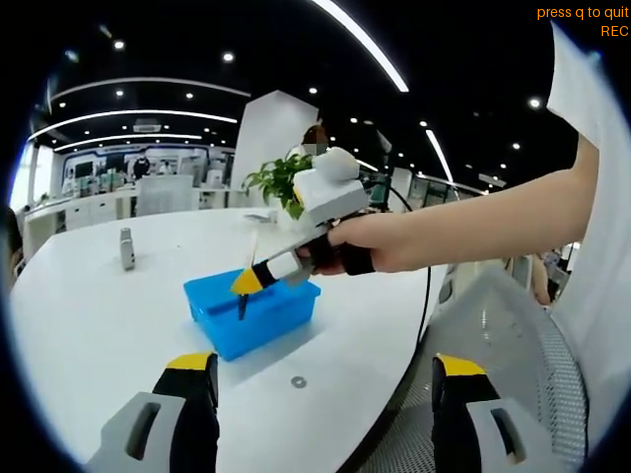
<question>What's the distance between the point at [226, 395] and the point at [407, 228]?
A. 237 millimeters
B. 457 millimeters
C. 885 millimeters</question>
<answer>A</answer>
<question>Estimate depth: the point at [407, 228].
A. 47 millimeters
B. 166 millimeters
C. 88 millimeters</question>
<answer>B</answer>
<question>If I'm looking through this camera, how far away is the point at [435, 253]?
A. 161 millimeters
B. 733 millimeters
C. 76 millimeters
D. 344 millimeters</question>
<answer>A</answer>
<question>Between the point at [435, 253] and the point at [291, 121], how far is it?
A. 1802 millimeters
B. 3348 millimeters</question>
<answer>B</answer>
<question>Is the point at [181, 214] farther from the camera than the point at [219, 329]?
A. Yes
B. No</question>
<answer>A</answer>
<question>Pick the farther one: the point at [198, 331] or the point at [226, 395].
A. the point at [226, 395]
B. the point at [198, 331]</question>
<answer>B</answer>
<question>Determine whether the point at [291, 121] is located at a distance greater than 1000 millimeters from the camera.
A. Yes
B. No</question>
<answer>A</answer>
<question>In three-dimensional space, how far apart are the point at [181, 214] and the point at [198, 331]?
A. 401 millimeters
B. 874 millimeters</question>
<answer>B</answer>
